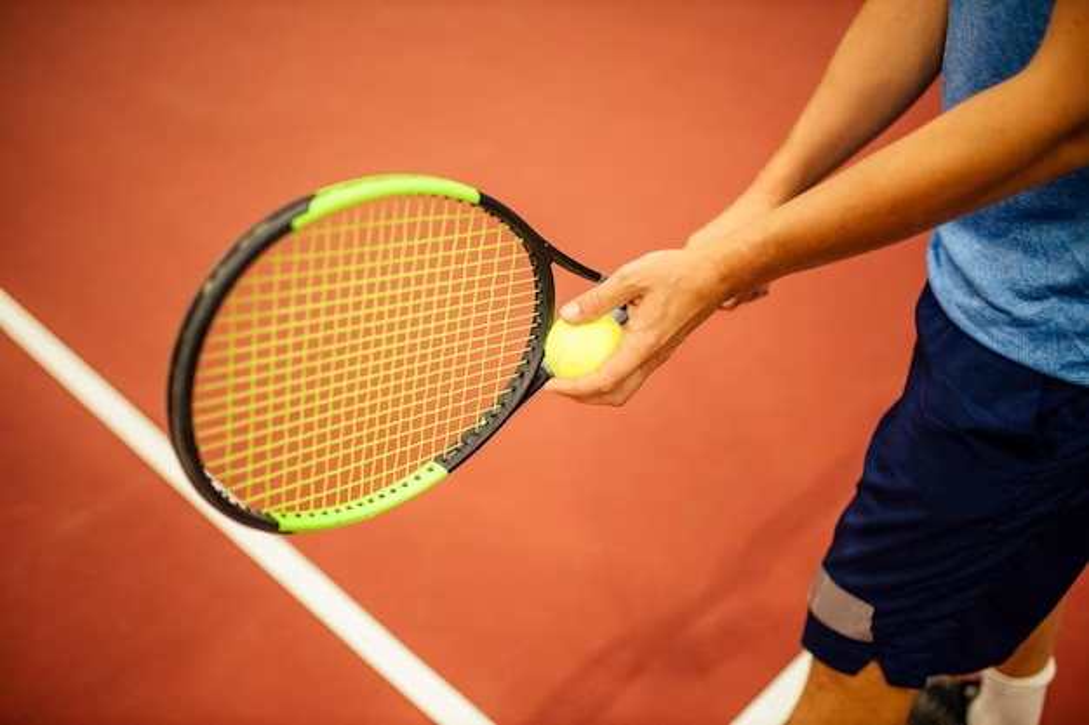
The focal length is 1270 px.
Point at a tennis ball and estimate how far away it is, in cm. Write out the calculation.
Position in the image: (581, 346)
Opposite edges: (545, 360), (621, 329)
Apparent span = sqrt((621 - 545)^2 + (360 - 329)^2) = 82 px
True span ≈ 5.6 cm
Depth = focal length * true span / apparent span = 1270 * 5.6 / 82 = 86.7 cm
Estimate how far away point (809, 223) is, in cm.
71.5
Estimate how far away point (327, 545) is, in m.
1.196
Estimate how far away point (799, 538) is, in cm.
122.6
